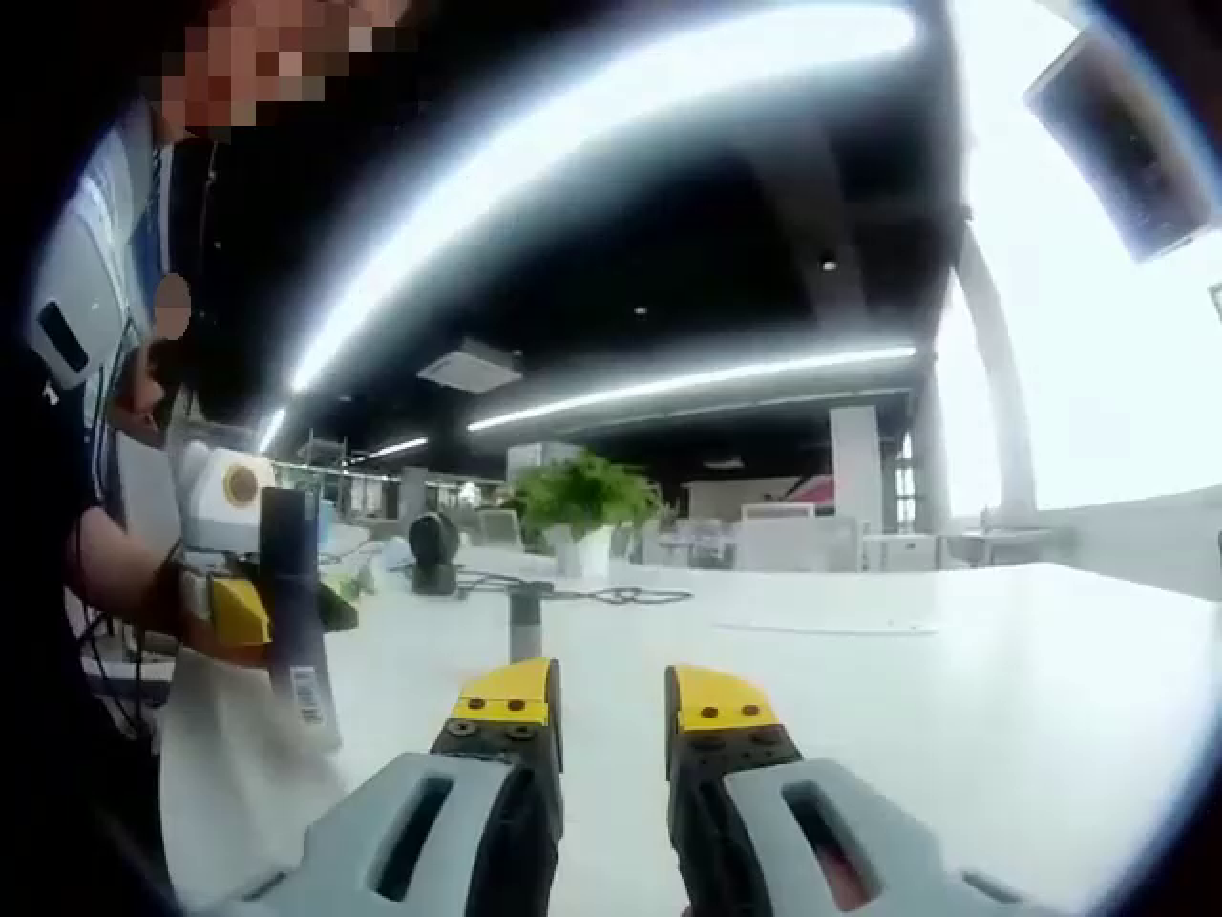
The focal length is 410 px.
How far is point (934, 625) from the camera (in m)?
0.372
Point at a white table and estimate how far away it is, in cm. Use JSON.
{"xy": [917, 671], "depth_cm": 25.7}
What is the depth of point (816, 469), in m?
5.085
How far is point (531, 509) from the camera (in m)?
0.945
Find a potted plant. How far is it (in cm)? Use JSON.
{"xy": [583, 509], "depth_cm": 93.6}
